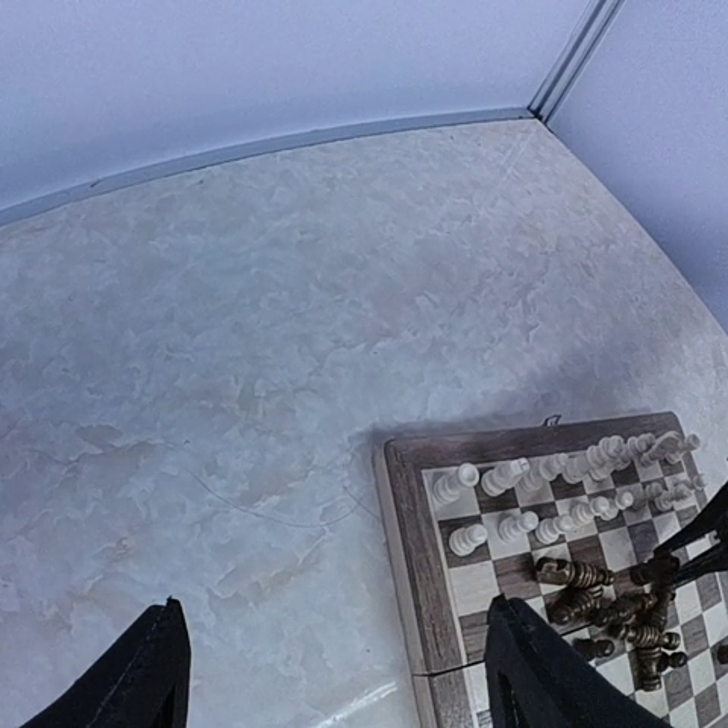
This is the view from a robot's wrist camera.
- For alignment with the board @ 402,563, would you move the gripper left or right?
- Right
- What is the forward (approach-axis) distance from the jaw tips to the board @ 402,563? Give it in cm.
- 15.0 cm
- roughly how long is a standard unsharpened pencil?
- about 19 cm
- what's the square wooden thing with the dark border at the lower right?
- It's a wooden chess board.
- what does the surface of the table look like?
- mottled, marble-like pattern
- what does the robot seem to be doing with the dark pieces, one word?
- Arranging
